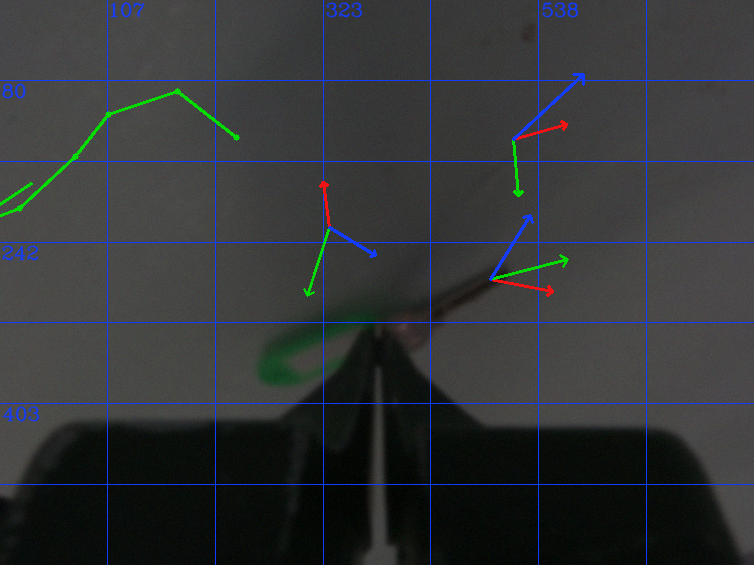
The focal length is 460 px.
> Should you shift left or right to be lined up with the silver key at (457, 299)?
Looks like right.
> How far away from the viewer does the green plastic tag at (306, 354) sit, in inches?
Looks like 6.4 inches.
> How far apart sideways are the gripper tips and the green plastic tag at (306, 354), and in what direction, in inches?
1.0 inches left.
